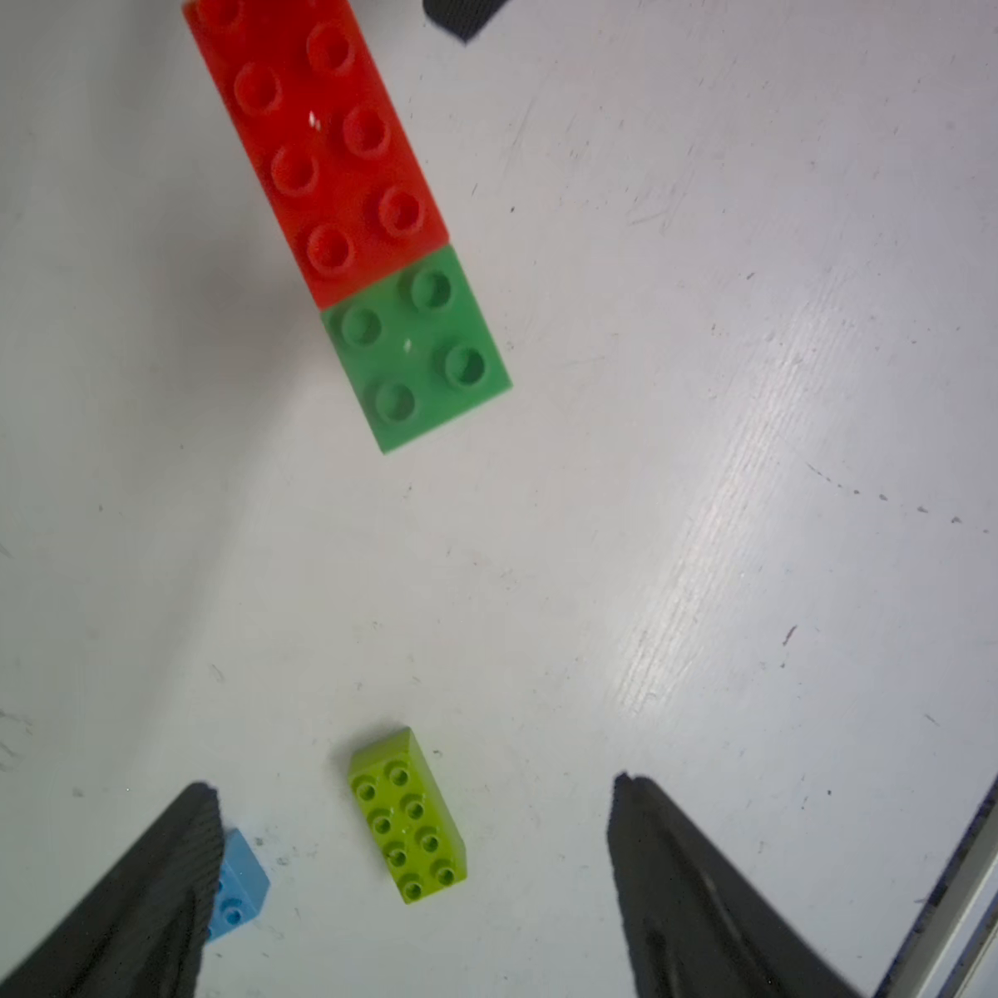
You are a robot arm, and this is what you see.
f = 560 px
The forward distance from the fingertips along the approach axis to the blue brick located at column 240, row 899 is 8.7 cm.
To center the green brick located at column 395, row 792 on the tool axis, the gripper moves 1.2 cm to the left and 13.6 cm down.
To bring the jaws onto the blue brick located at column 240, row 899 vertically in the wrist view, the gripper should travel 18.4 cm down.
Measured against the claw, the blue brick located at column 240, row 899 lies left.
